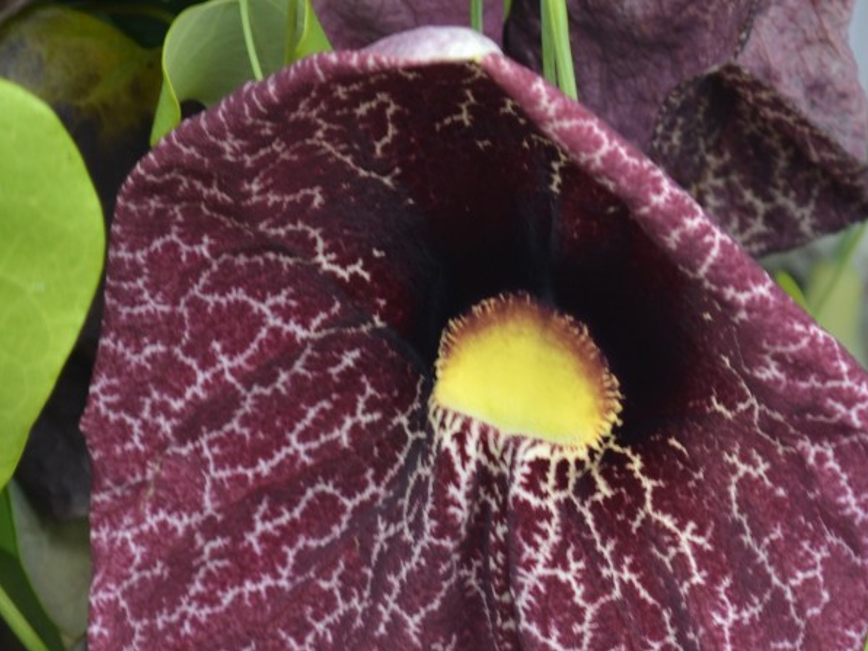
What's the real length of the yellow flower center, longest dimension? I make the yellow flower center about 3.7 cm.
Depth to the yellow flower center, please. About 46.8 cm.
